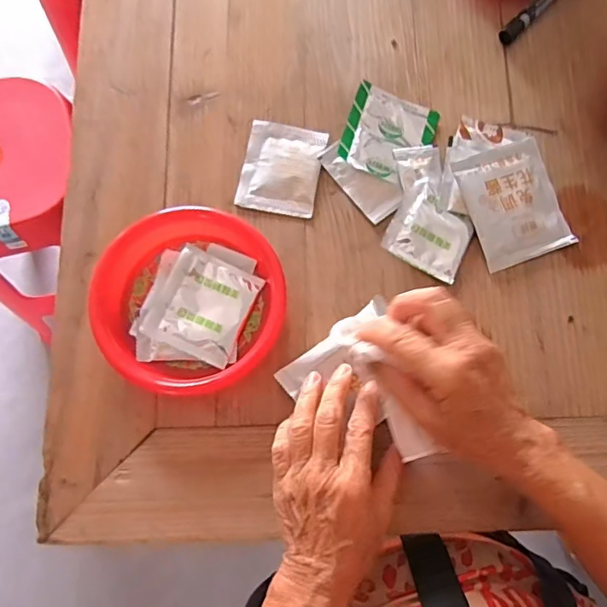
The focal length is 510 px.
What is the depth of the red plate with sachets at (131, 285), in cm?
39.3
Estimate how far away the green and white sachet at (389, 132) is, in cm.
43.7
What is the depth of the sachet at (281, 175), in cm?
43.2
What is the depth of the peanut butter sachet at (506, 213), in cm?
42.4
